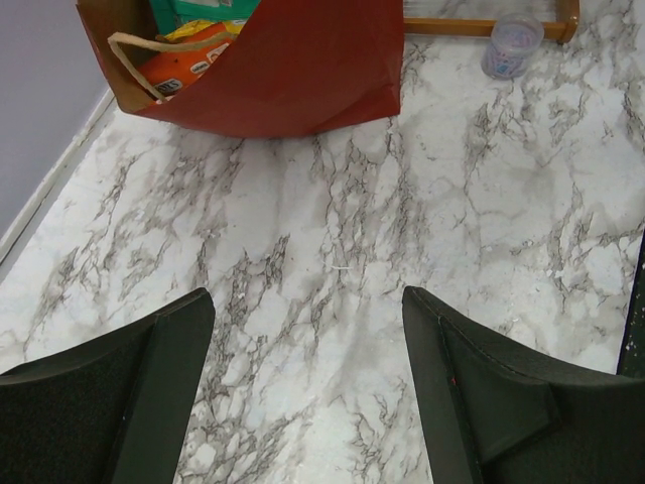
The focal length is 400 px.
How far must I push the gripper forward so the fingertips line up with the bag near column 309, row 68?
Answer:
Only counting the approach direction, the bag near column 309, row 68 is forward of the fingertip plane by 28.3 centimetres.
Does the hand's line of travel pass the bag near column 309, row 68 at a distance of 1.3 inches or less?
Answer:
no
